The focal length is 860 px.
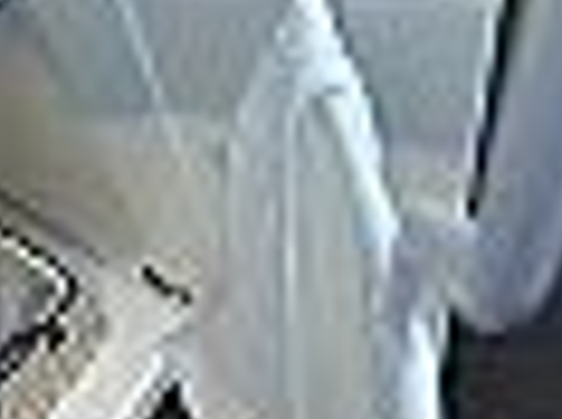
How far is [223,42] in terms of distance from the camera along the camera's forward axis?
0.64 meters

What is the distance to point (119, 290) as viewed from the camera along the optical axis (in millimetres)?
1262

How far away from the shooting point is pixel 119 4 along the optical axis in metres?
0.67

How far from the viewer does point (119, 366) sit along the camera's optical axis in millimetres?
1209

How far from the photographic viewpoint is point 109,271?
4.203 ft

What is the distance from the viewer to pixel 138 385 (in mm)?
1193

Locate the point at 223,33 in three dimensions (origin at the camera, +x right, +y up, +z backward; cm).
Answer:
(-4.3, 12.8, -63.1)

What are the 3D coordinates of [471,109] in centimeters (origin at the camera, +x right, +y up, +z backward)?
(12.1, 6.4, -56.3)

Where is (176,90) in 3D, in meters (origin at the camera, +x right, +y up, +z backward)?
(-0.090, 0.100, -0.729)

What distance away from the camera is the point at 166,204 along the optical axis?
944mm

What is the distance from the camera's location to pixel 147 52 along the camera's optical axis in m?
0.70

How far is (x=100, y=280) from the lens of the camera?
4.179 feet
